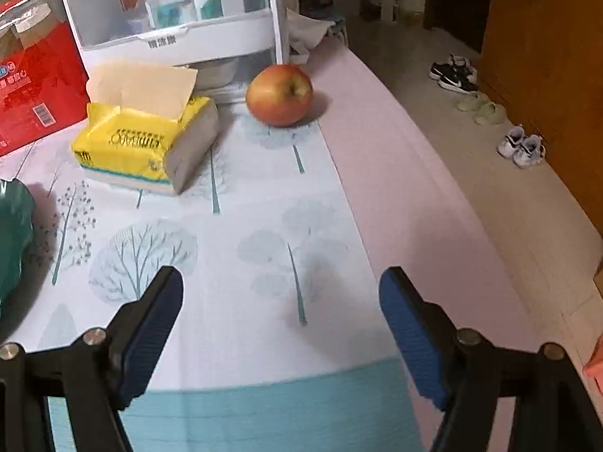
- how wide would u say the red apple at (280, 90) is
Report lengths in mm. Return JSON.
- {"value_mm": 67}
